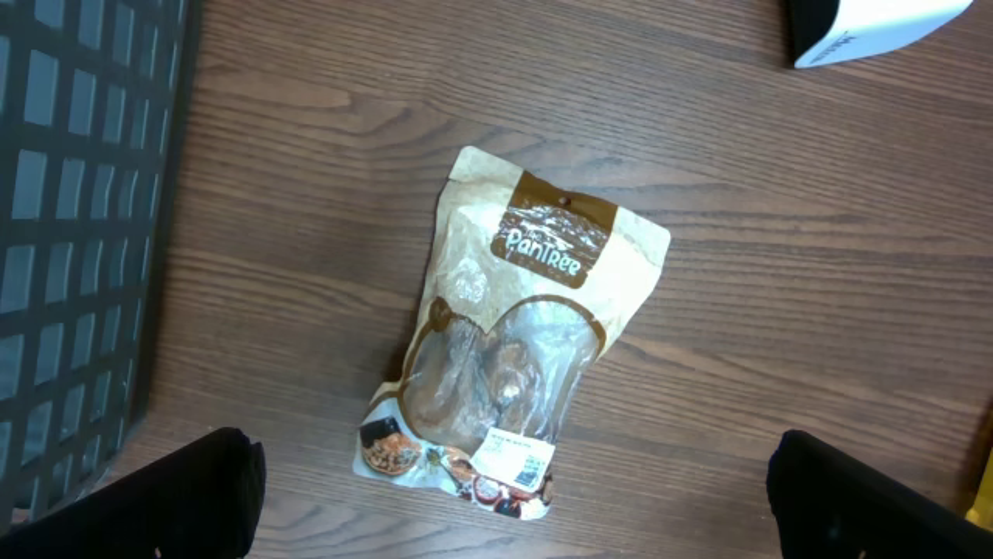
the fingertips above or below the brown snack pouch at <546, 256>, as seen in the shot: below
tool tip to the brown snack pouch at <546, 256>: 24.5cm
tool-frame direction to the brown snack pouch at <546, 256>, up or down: down
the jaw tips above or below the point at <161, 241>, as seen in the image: below
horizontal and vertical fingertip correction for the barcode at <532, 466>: 2.3cm right / 18.3cm down
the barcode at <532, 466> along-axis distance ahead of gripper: 17.3cm
